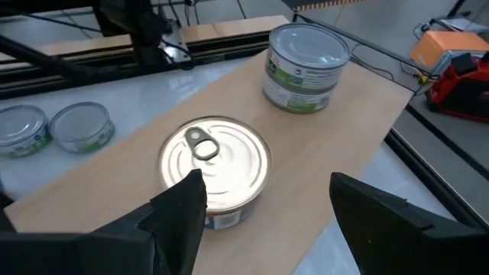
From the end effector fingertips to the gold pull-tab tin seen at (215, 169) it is 0.08 meters.
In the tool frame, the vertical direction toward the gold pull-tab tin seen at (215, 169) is down.
